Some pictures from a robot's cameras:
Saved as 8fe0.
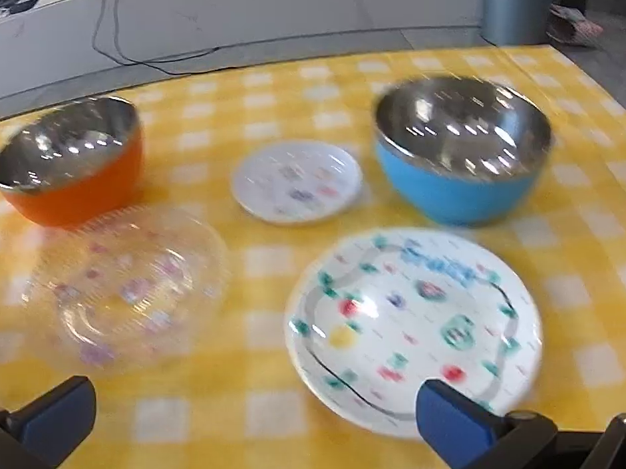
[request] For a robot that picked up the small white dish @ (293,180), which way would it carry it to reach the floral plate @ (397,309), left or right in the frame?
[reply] right
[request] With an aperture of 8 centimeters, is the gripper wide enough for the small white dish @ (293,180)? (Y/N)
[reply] N
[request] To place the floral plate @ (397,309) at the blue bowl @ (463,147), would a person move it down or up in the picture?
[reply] up
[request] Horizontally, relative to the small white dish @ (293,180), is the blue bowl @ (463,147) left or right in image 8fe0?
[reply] right
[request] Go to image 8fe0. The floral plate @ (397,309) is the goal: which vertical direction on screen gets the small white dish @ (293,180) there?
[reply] down
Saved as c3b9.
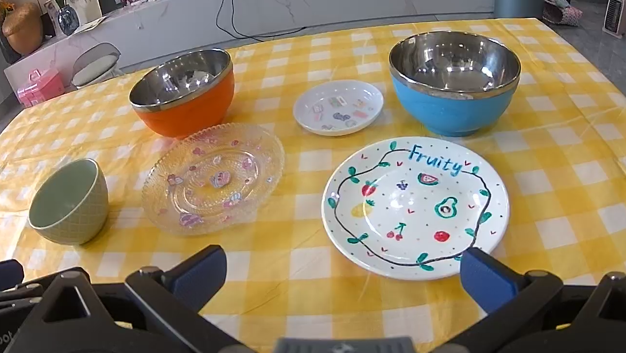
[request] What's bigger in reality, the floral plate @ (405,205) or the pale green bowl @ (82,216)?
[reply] the floral plate
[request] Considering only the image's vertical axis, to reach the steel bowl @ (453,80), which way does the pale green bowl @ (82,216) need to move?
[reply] up
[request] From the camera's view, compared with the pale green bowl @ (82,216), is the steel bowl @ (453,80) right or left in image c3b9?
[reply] right
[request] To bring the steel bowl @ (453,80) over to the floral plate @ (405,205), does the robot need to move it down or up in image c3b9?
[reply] down
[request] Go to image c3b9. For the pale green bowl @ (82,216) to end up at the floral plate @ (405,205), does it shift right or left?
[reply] right
